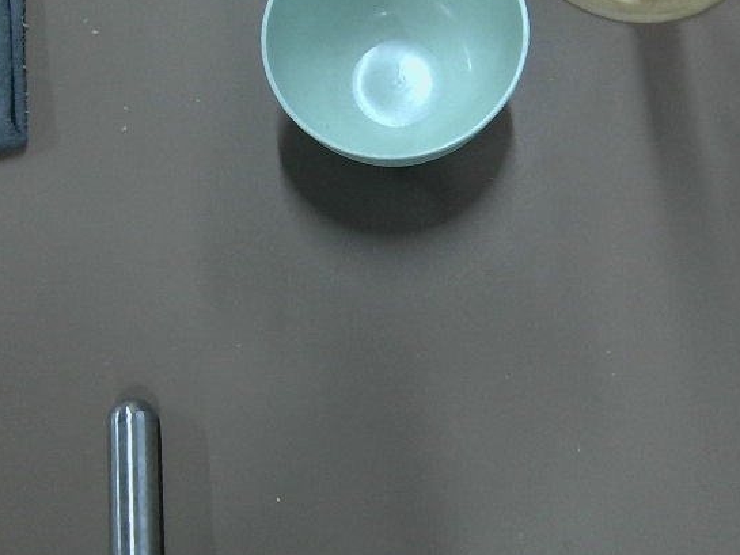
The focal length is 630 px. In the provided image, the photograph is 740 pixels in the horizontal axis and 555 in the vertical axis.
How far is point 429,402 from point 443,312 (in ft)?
0.161

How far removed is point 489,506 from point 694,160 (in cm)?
22.0

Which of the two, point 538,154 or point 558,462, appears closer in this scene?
point 558,462

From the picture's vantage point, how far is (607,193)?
0.347m

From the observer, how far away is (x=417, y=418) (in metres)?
0.335

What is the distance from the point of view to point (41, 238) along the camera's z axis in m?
0.372

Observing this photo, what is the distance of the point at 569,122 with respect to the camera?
14.01 inches

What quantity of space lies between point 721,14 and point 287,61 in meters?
0.251

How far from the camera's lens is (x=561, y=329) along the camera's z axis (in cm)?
33.6

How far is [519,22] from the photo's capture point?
0.312m

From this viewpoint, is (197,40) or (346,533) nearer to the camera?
(346,533)

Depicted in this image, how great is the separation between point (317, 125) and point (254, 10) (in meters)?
0.108

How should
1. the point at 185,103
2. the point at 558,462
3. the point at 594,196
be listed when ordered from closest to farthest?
the point at 558,462
the point at 594,196
the point at 185,103

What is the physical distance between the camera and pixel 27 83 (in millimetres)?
390

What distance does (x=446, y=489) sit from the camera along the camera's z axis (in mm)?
327

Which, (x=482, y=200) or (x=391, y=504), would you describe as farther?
(x=482, y=200)

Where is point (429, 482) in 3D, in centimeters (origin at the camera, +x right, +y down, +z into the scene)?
(3.1, 10.8, 32.9)

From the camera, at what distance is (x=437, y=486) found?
0.328m

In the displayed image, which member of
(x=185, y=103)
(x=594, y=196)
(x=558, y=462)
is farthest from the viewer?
(x=185, y=103)

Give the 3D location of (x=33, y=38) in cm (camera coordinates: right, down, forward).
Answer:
(-20.9, -14.8, 39.5)

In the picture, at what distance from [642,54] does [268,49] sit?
0.213 meters

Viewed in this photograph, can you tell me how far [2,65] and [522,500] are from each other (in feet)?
1.271

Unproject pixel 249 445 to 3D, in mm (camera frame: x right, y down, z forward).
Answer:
(-65, 91, 341)
